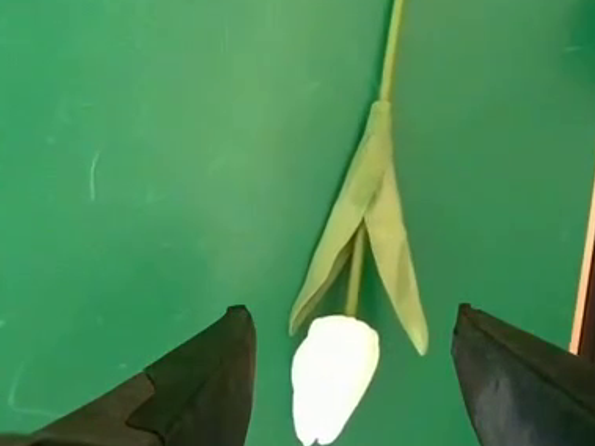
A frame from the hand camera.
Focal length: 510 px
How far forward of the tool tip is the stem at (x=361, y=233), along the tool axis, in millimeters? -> 91
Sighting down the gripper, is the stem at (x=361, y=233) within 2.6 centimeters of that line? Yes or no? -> yes
